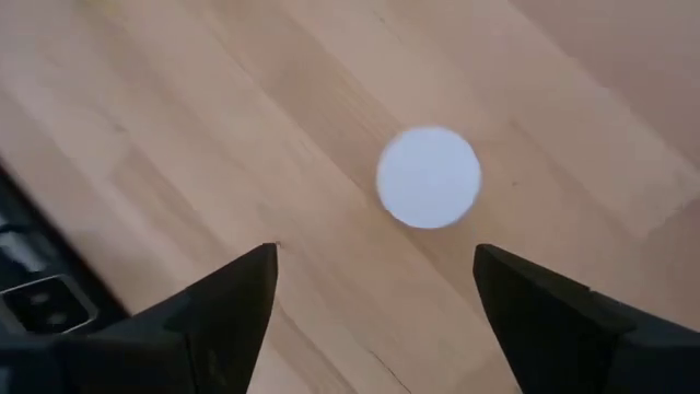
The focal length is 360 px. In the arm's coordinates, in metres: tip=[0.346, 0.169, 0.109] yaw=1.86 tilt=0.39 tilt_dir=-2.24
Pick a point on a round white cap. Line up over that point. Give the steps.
Round white cap: pixel (429, 177)
Going straight down, the gripper lands at: (409, 220)
Offset right in the image ~ 0.013 m
Offset up in the image ~ 0.025 m
Image right, in the arm's axes = (cos(yaw), sin(yaw)) = (cos(1.86), sin(1.86)) = (-0.285, 0.958)
Image up, in the arm's axes = (-sin(yaw), cos(yaw)) = (-0.958, -0.285)
Move = offset right * image right + offset up * image up = 0.013 * (-0.285, 0.958) + 0.025 * (-0.958, -0.285) = (-0.028, 0.005) m
Goal = tip + move = (0.346, 0.169) + (-0.028, 0.005) = (0.318, 0.174) m
Distance to move = sqrt((-0.028)**2 + 0.005**2) = 0.028 m
Lined up to begin with (within 0.02 m)? 0.028 >= 0.02, so no
